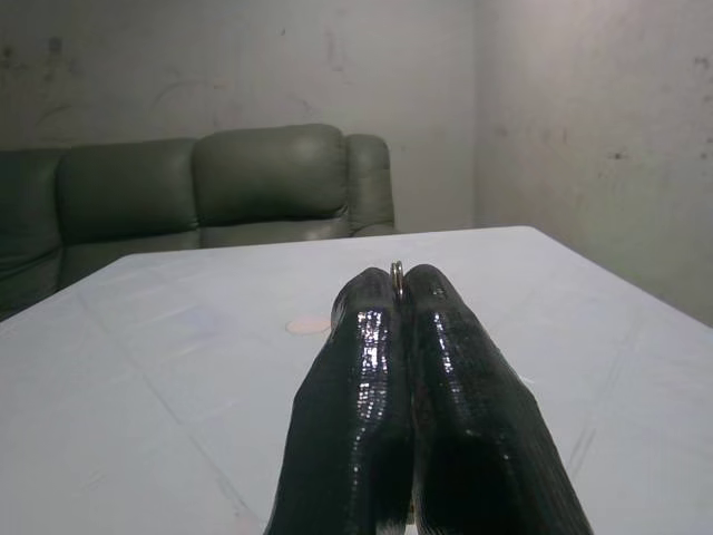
The picture puts the spot at column 443, row 360 at a depth of 67 mm.
Seen from the camera, the spot at column 671, row 489 lies at a depth of 246 mm.
The camera sees the spot at column 222, row 494 at a depth of 261 mm.
